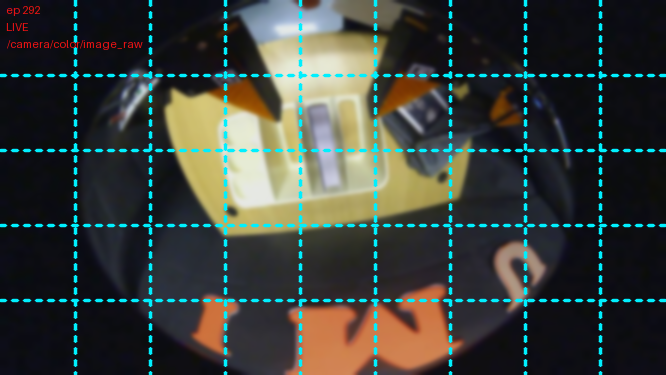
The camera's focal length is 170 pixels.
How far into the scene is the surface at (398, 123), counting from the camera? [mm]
approx. 416mm

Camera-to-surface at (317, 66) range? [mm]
approx. 339mm

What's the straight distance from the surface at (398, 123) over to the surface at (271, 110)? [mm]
approx. 397mm

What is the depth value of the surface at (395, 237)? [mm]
approx. 459mm

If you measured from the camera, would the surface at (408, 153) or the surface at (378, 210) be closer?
the surface at (408, 153)

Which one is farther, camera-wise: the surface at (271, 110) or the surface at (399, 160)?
the surface at (399, 160)

